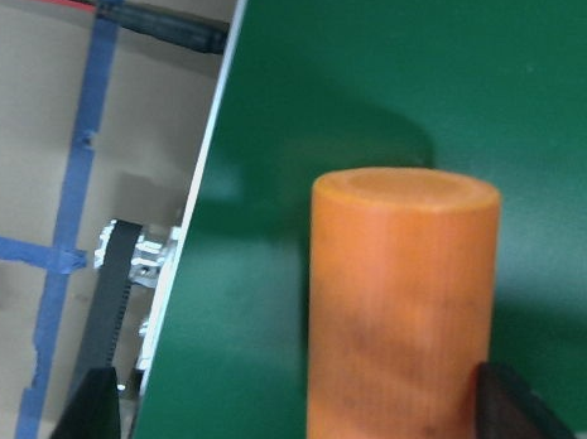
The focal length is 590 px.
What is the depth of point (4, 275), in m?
0.25
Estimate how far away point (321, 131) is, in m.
0.16
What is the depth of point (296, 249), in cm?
16.8
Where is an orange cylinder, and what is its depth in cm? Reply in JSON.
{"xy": [402, 236], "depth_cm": 13.4}
